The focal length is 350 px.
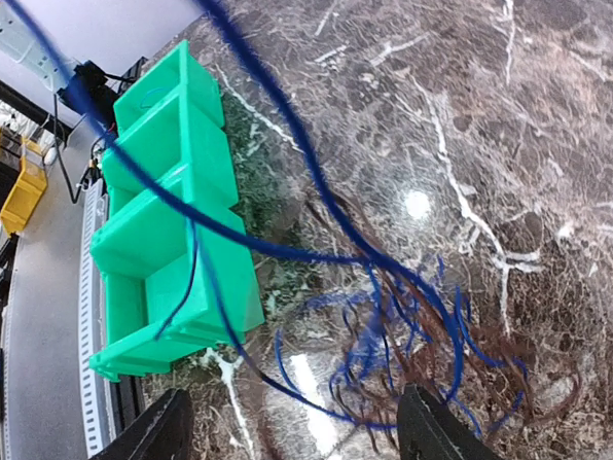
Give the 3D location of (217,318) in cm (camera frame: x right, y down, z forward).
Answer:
(-5.6, 5.6, 21.5)

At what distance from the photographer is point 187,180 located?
24.8 centimetres

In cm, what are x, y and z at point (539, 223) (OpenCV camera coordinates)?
(15.0, -0.4, 19.4)

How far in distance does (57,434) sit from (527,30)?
71.4 cm

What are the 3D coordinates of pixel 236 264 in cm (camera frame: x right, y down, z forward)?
(-5.3, 2.6, 26.1)

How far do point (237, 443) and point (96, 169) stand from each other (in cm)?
51.5

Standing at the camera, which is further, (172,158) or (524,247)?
(172,158)

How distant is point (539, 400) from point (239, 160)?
1.085 ft

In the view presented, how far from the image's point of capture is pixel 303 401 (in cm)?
22.4

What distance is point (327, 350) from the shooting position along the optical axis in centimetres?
23.2

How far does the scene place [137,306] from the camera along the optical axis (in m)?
0.330

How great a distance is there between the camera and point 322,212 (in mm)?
279

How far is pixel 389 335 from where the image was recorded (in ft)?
0.710

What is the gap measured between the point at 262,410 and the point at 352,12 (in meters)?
0.427

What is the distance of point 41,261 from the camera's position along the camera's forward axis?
0.539 m

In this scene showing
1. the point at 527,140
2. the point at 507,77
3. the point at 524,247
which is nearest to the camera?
the point at 524,247

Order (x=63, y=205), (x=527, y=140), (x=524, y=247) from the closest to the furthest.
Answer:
1. (x=524, y=247)
2. (x=527, y=140)
3. (x=63, y=205)

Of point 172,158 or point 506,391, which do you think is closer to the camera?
point 506,391

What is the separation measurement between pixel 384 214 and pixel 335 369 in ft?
0.376

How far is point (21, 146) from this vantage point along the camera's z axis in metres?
0.744

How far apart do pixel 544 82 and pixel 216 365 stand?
0.354 m

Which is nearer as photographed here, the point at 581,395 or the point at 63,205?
the point at 581,395

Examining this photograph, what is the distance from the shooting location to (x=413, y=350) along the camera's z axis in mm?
205
